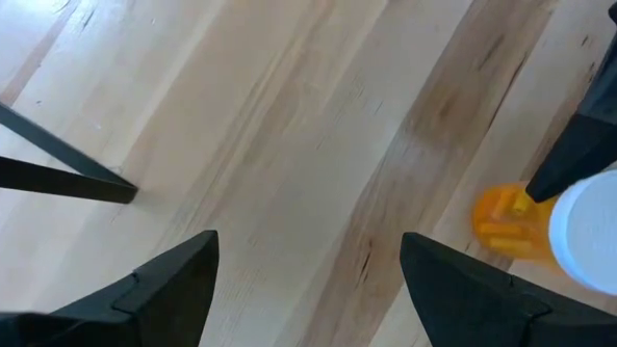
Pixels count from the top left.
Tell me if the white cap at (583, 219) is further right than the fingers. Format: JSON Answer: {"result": true}
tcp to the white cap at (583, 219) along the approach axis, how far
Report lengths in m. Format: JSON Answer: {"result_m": 0.006}
